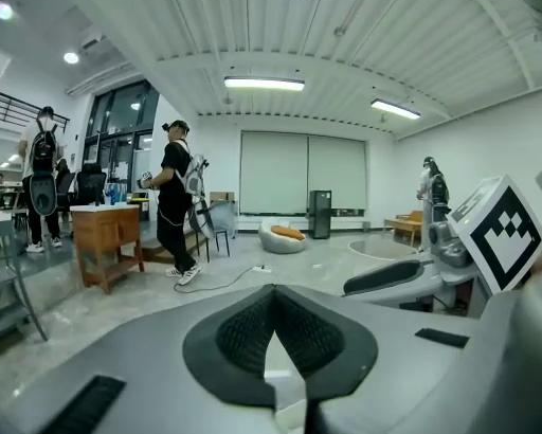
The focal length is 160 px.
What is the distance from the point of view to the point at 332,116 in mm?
3482

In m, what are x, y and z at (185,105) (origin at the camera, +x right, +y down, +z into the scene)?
(-1.839, -2.371, 2.737)

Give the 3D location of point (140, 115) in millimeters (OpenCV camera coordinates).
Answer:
(-4081, -3076, 3588)

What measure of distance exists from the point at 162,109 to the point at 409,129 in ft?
22.48

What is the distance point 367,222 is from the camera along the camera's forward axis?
13.402ft

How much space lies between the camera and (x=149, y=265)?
1802 mm

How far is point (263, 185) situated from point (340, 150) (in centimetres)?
238.9

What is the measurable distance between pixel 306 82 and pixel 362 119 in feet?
6.75

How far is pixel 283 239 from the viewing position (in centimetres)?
250.7

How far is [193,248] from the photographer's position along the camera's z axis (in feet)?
7.89

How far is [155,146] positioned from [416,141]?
7071 millimetres

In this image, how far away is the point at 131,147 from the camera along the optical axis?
3.72 metres

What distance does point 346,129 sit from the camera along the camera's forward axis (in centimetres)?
380.2

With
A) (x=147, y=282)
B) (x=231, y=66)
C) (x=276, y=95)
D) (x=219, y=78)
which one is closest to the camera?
(x=147, y=282)

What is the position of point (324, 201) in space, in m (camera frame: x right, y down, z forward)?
(1.163, -0.329, 3.366)

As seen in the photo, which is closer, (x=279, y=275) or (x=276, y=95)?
(x=279, y=275)

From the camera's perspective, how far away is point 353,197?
167.45 inches

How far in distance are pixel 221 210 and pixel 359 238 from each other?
3.11 meters

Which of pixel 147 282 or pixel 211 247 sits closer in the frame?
pixel 147 282

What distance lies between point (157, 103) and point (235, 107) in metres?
2.90

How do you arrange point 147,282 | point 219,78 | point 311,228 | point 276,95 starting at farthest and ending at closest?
point 311,228, point 276,95, point 219,78, point 147,282

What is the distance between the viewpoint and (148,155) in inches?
150.78
